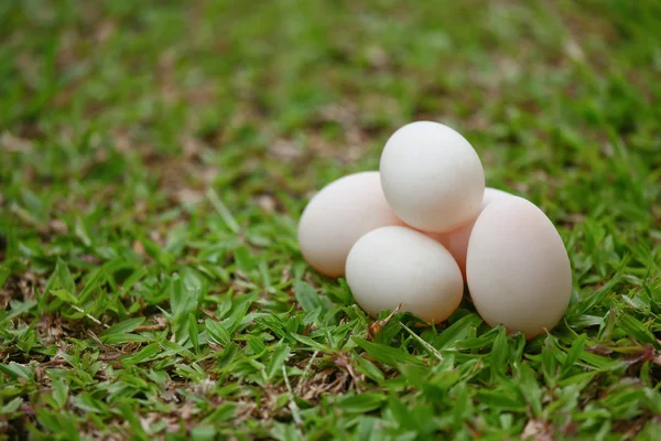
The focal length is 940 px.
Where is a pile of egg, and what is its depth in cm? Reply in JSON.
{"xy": [437, 236], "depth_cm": 42.3}
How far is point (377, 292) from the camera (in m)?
0.41
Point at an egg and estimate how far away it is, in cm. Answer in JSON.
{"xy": [518, 268], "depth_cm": 38.3}
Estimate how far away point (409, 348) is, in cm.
40.8
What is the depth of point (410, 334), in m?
0.41
